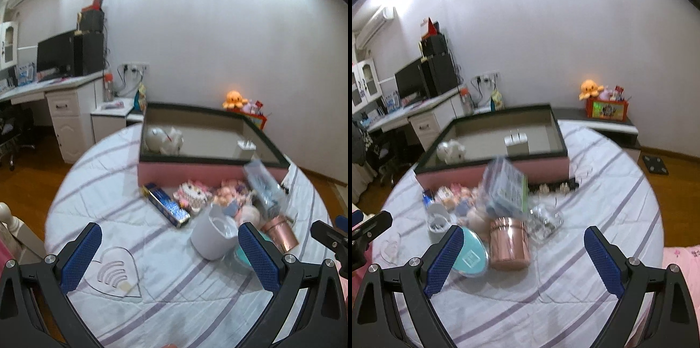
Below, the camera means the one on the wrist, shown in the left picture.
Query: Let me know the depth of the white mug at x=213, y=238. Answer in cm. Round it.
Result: Maybe 16 cm.
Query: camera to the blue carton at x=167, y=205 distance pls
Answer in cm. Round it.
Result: 22 cm or so.
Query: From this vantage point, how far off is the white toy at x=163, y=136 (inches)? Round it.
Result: About 11 in.
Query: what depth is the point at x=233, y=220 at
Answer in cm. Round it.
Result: Close to 19 cm.
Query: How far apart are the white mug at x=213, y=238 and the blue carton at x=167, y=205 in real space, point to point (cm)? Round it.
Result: They're about 8 cm apart.
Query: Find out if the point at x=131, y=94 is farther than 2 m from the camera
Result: no
